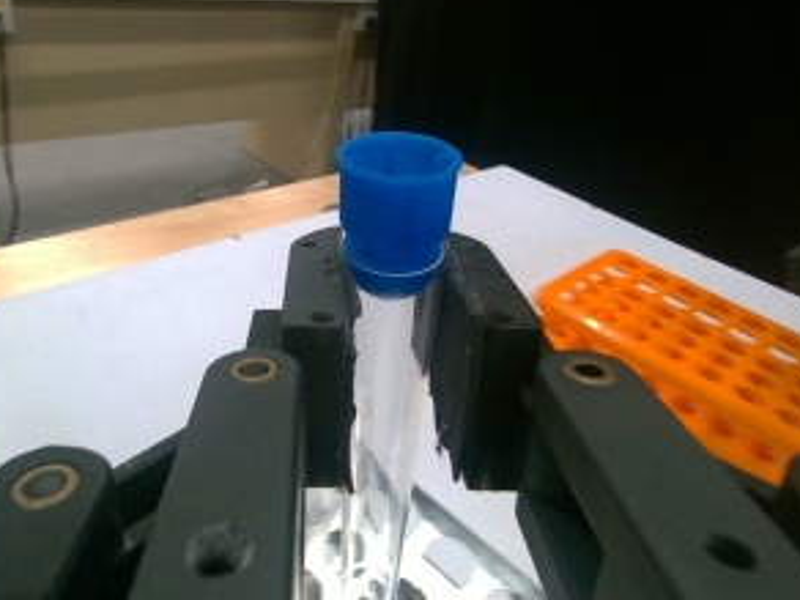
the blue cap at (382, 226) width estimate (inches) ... 0.7
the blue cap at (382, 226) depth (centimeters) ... 9.0
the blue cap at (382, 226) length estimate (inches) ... 1.0
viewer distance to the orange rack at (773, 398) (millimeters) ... 336
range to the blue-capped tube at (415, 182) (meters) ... 0.086
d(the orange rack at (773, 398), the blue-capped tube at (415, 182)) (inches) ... 14.1
